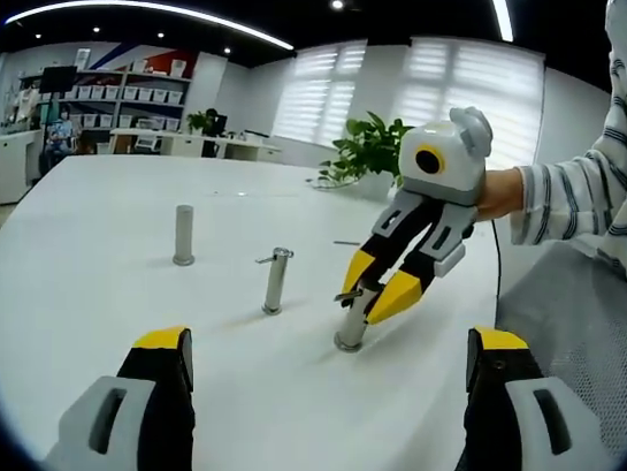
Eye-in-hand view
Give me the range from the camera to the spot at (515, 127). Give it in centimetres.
162.9 centimetres

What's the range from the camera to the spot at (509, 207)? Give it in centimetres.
19.6 centimetres

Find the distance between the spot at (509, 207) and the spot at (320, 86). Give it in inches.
155.2 inches

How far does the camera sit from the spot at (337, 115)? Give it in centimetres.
318.4 centimetres

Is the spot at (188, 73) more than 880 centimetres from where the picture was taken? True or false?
False

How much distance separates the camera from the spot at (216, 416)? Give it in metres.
0.109 metres

